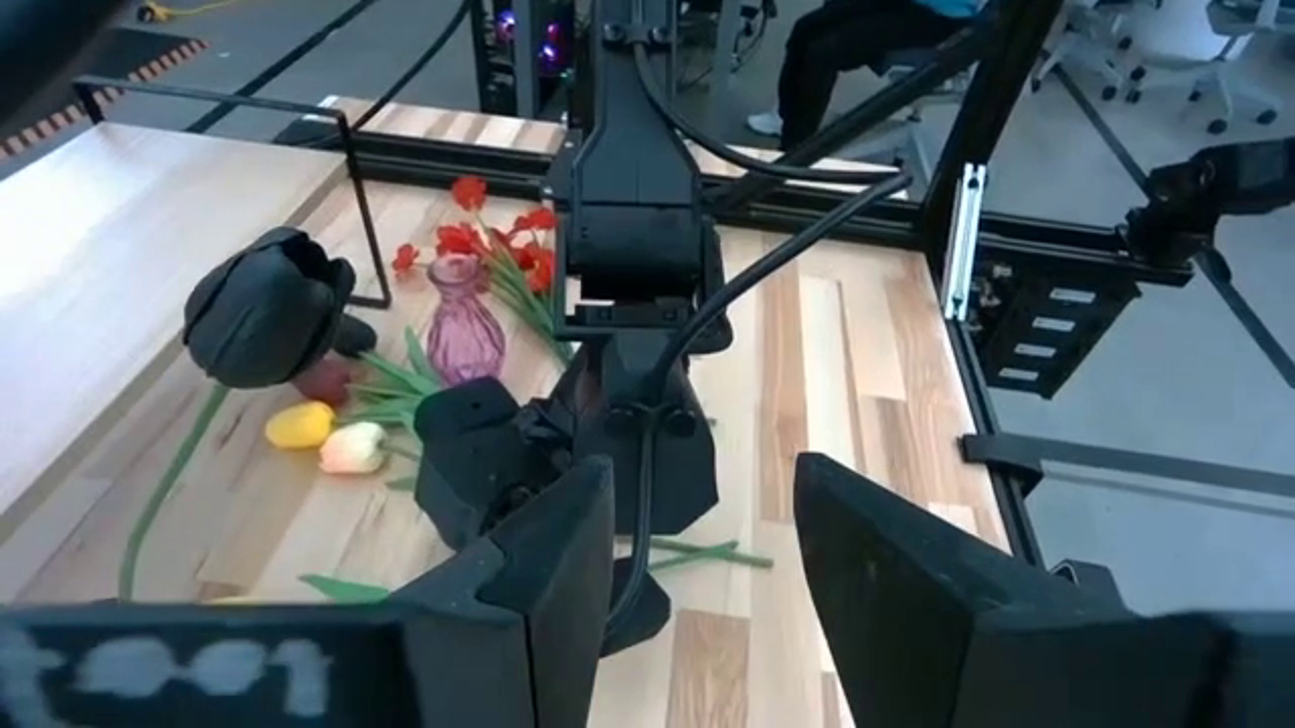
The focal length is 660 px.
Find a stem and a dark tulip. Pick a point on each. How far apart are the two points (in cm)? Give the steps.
Stem: at (173, 472), depth ≈ 44.8 cm
Dark tulip: at (264, 310), depth ≈ 15.7 cm
Gap in the image plane ≈ 25.2 cm
Depth gap = 44.8 - 15.7 = 29.1 cm
Straight-line distance = sqrt(gap in the image plane^2 + depth gap^2) = sqrt(25.2^2 + 29.1^2) = 38.5 cm
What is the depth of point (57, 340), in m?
0.34
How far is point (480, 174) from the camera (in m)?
0.74
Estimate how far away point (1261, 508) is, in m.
1.60
